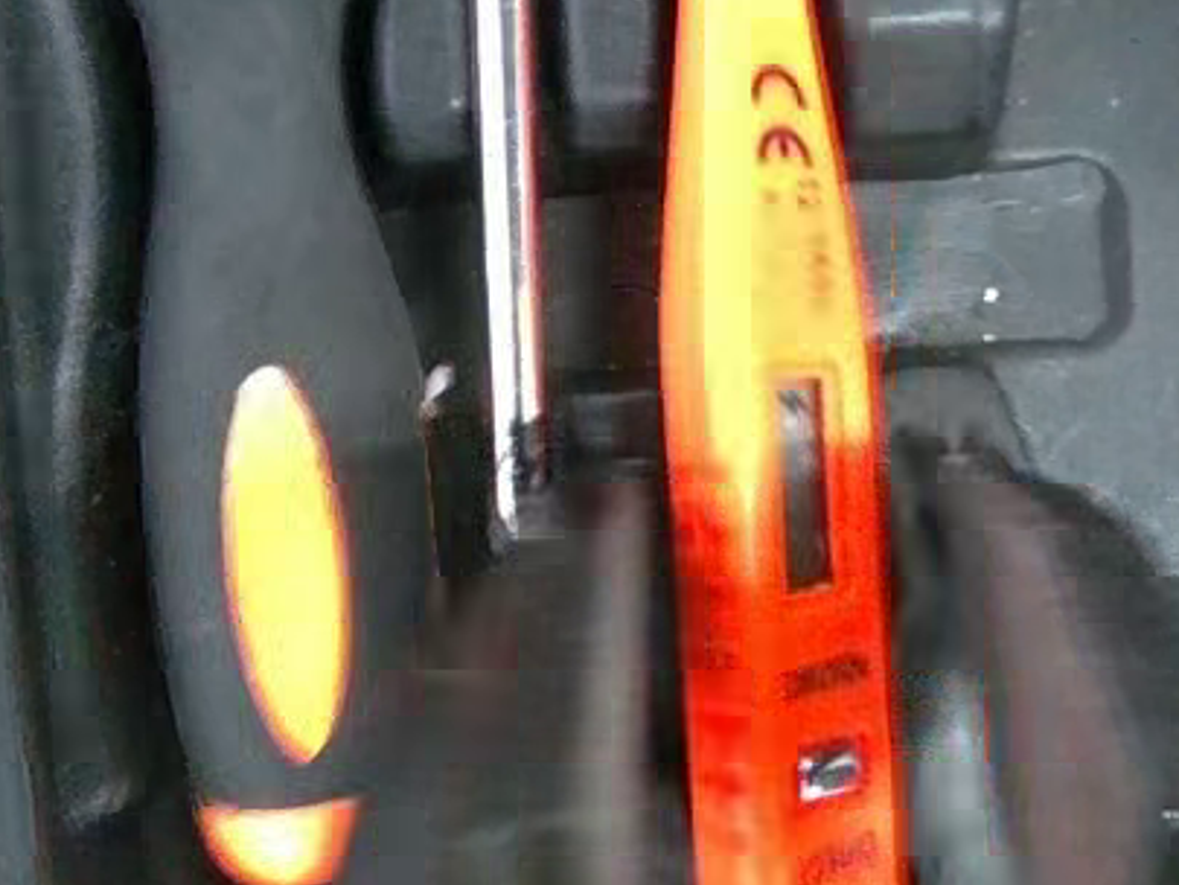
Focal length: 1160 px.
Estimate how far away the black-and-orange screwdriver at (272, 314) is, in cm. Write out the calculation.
Physical size ≈ 2.1 cm
Endpoints: (144, 323), (403, 306)
Apparent size = √((403 − 144)² + (323 − 306)²) = 260 px
Distance from the camera = focal length × physical size ÷ apparent size = 1160 × 2.1 ÷ 260 = 9.4 cm
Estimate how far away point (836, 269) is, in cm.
11.9
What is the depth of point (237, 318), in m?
0.095
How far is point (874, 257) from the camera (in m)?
0.114
